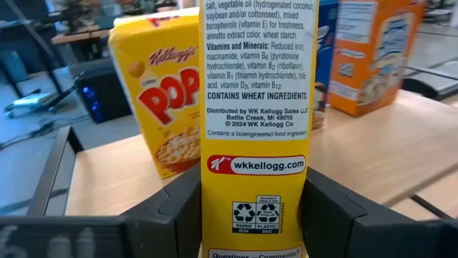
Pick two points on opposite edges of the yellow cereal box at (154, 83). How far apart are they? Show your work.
Real span ~ 11.4 cm
Edge pixels: (153, 14), (156, 165)
Span in pixels = sqrt((156 - 153)**2 + (165 - 14)**2) = 151 px
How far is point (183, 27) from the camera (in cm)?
15.7
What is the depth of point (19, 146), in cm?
225.4
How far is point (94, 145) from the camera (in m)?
2.134
